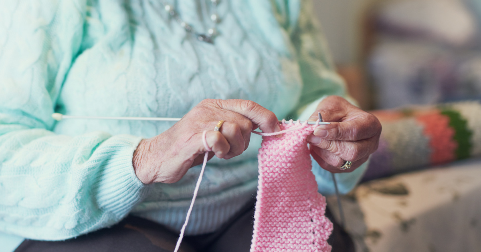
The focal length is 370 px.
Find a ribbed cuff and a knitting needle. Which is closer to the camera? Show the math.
Ribbed cuff: pixel (120, 177), depth ~ 32.6 cm
Knitting needle: pixel (65, 117), depth ~ 36.6 cm
Compare the depths: 32.6 < 36.6
Answer: ribbed cuff
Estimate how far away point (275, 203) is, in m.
0.338
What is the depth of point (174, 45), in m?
0.400
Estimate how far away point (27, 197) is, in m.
0.333
